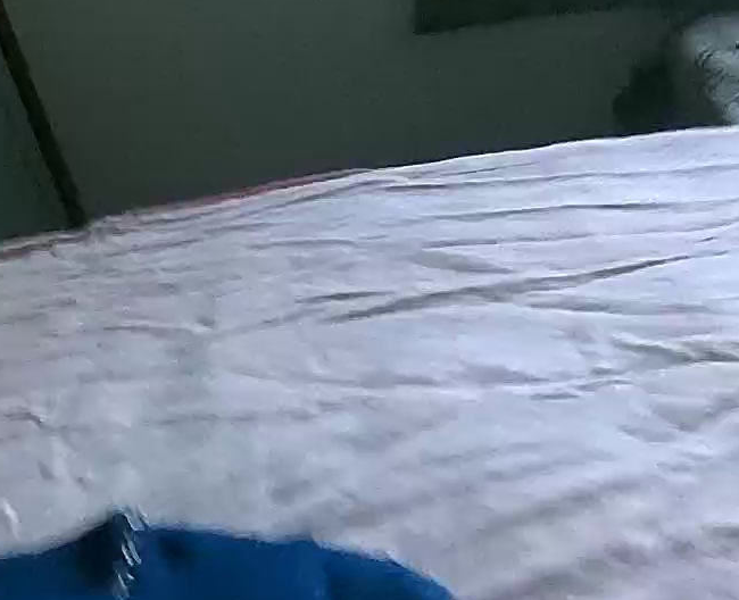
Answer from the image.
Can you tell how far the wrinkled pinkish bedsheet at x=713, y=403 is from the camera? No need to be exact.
Maybe 28 centimetres.

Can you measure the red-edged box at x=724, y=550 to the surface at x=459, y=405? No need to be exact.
No red-edged box in view, so I can't say.

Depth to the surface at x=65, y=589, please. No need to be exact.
Around 26 centimetres.

